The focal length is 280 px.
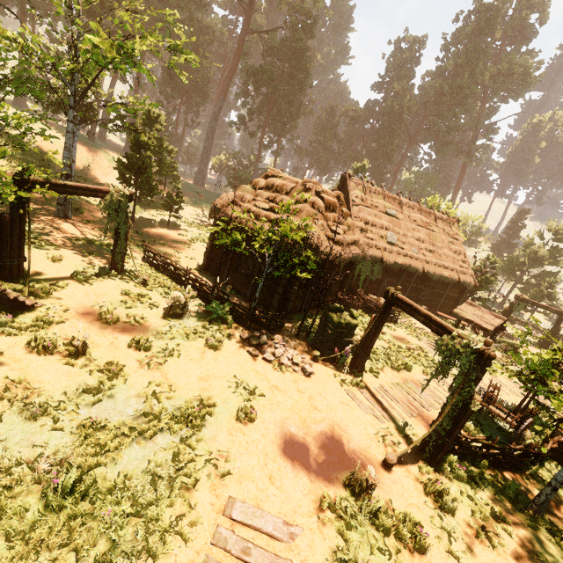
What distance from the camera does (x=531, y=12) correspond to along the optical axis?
51062mm

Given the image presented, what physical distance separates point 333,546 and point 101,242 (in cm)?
1667

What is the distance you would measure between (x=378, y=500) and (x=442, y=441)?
9.26ft

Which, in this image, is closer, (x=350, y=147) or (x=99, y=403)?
(x=99, y=403)

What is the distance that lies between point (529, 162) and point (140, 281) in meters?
94.6

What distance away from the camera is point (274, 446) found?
261 inches

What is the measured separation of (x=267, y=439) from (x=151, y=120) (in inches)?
1160

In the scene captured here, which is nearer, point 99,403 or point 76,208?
point 99,403

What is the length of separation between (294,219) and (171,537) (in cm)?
1104

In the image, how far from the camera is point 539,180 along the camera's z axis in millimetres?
77062

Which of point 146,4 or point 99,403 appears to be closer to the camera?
point 99,403

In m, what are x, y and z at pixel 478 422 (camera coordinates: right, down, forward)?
(7.18, 5.16, 10.28)

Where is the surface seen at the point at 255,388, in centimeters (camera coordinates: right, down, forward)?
(-76, 314, 827)

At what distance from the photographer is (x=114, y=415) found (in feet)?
19.8

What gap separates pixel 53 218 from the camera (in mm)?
15867

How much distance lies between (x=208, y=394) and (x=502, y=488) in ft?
27.3

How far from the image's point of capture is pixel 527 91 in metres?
55.7

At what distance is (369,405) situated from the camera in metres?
9.35

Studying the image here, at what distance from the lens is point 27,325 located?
7.62 meters

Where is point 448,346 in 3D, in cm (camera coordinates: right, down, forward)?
(455, 177, 769)

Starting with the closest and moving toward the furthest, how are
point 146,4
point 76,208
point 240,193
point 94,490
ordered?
point 94,490
point 240,193
point 76,208
point 146,4

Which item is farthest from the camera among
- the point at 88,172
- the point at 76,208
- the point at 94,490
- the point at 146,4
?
the point at 146,4

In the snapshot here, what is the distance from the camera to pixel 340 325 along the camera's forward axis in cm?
1068
